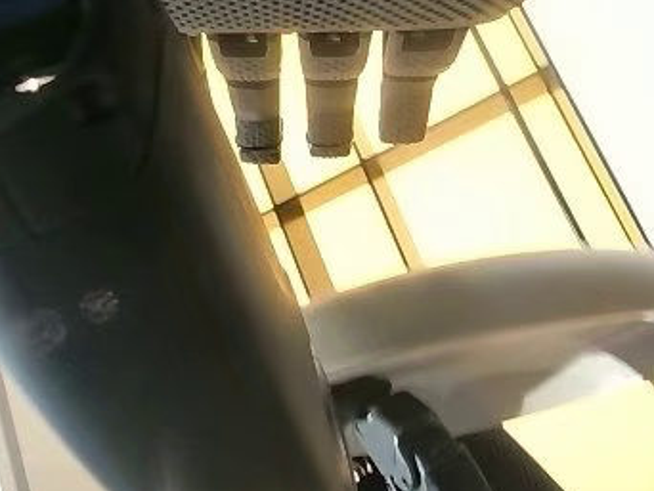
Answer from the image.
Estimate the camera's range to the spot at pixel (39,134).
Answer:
Around 5.0 cm
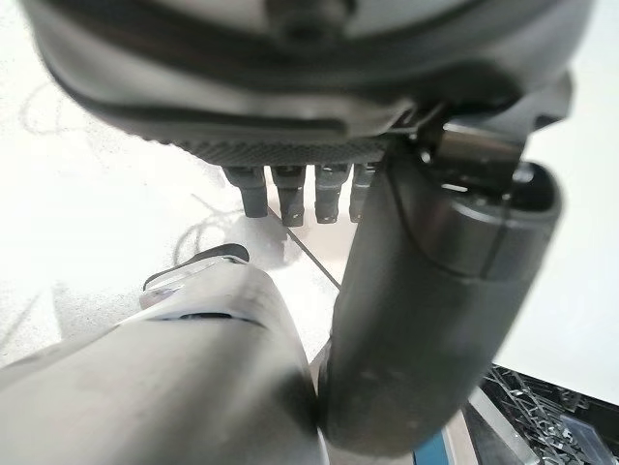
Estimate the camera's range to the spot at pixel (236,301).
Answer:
Around 10.4 cm
